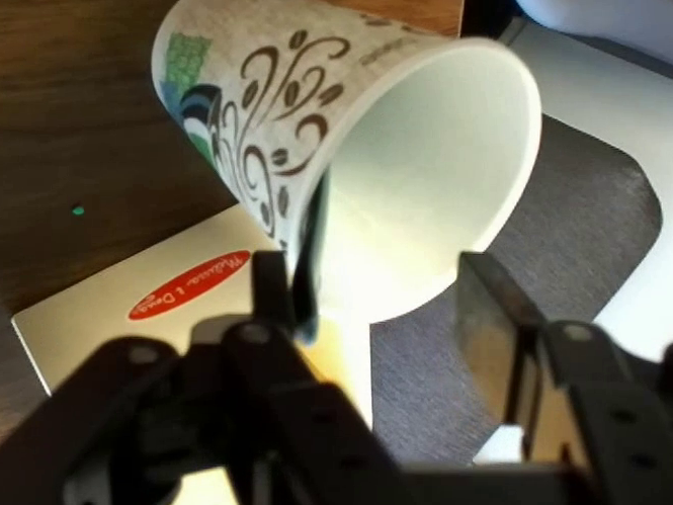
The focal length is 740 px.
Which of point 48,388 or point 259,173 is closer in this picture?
point 259,173

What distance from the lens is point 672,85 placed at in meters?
1.604

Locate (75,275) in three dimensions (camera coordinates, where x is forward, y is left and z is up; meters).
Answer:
(0.290, 0.106, -0.010)

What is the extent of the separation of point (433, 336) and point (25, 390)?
1089 millimetres

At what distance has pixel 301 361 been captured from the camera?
11.9cm

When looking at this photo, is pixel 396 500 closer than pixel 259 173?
Yes

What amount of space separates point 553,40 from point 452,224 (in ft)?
5.493

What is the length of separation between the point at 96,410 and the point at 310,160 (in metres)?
0.093

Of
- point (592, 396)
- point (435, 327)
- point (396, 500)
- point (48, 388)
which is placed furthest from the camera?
point (435, 327)

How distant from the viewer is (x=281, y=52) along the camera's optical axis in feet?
0.677

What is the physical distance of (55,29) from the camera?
0.231 meters

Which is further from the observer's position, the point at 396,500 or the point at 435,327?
the point at 435,327

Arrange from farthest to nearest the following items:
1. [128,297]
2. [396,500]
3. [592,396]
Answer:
[128,297] > [592,396] > [396,500]

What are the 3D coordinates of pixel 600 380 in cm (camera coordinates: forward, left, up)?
(11.4, -3.7, -1.8)

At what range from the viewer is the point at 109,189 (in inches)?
10.94

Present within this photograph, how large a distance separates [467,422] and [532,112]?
4.045ft

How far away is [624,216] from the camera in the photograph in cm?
134.3

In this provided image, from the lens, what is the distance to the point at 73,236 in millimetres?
279

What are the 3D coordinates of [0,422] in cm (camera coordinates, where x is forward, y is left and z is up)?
(30.8, 14.5, -7.4)

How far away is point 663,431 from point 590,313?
1384 millimetres

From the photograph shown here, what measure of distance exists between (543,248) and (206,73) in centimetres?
117.2

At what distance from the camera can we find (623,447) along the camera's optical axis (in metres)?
0.097

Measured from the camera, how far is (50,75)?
23.8cm
